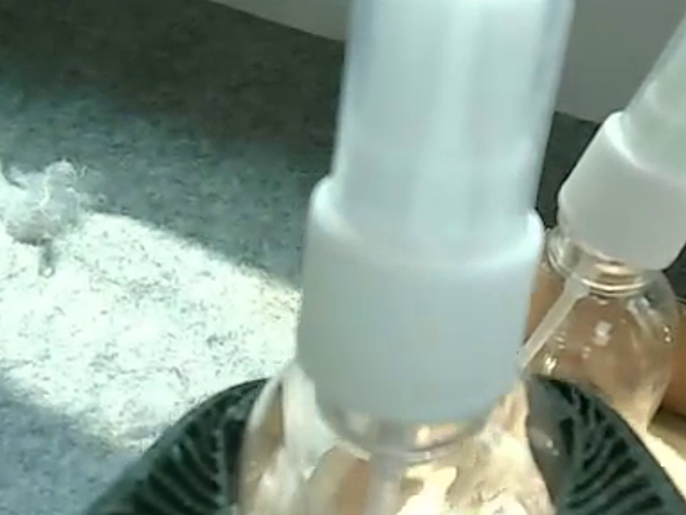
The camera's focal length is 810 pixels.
Along the viewing direction, how far away is the gripped bottle @ (297,496)? Tell me briefly.
Maybe 10.0 cm.
Along the viewing direction, how far away is pixel (281,123)? Tell me briefly.
Maybe 34.2 cm.
Along the viewing direction, how far away is pixel (391,348)? Tell me briefly.
Maybe 9.0 cm.
Along the viewing direction, how far away is pixel (74,375)? Tell me briefly.
Maybe 24.8 cm.
Along the viewing direction, how far away is pixel (78,240)? Tell me briefly.
Maybe 28.9 cm.
Along the viewing direction, how far away is pixel (310,17)? Tell me briefly.
Maybe 39.2 cm.
Estimate the camera's range to pixel (541,294). Tell me briefly.
Depth: 15.3 cm.
What is the depth value of pixel (681,303)? Answer in a sentence.
It's about 21.8 cm away.
